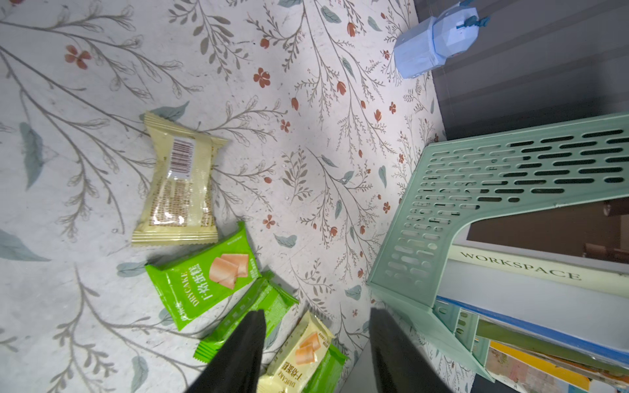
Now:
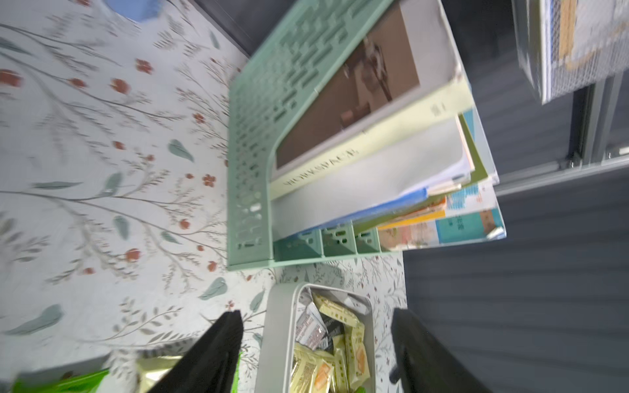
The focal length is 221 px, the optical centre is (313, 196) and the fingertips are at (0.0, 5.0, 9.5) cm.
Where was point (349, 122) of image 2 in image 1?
[596, 255]
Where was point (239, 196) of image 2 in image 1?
[403, 234]
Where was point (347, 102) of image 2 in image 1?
[602, 237]
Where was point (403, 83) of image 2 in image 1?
out of view
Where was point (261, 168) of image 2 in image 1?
[446, 228]
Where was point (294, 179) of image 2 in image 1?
[475, 256]
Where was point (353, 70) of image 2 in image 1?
[617, 212]
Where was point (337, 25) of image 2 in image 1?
[611, 168]
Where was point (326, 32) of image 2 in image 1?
[590, 166]
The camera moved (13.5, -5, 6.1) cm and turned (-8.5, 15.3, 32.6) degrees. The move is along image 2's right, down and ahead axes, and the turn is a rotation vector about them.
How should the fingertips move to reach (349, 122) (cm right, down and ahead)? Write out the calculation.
In image 1: (596, 255)
Lens distortion: small
Without the rotation = (596, 255) rotated by (8.5, -15.3, -32.6) degrees = (466, 102)
Shift in x = 466 - 349 = 117 px
Pixels from centre = 466 - 313 = 153 px
Depth = (focal length * move right - pixels from centre * move ahead) / shift = (221 * 13.5 - 153 * 6.1) / 117 = (2983.5 - 933.3) / 117 = 2050.2 / 117 = 17.5 cm
Right of the camera: about 2.9 cm
Down from the camera: about -5.5 cm
From the fingertips = (right, down, depth) - fingertips = (2.9, -5.5, 17.5) - (0.0, 5.0, 9.5) = (2.9, -10.5, 8.0) cm
Between the fingers? no
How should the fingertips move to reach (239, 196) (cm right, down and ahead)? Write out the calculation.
In image 1: (403, 234)
Lens distortion: small
Without the rotation = (403, 234) rotated by (8.5, -15.3, -32.6) degrees = (339, 166)
Shift in x = 339 - 239 = 100 px
Pixels from centre = 339 - 313 = 26 px
Depth = (focal length * move right - pixels from centre * move ahead) / shift = (221 * 13.5 - 26 * 6.1) / 100 = (2983.5 - 158.6) / 100 = 2824.9 / 100 = 28.2 cm
Right of the camera = (x - centre x) * depth / focal length = (239 - 313) * 28.2 / 221 = -9.4 cm
Down from the camera = (y - centre y) * depth / focal length = (196 - 196) * 28.2 / 221 = 0.0 cm
From the fingertips = (right, down, depth) - fingertips = (-9.4, 0.0, 28.2) - (0.0, 5.0, 9.5) = (-9.4, -5.0, 18.7) cm
Between the fingers? no
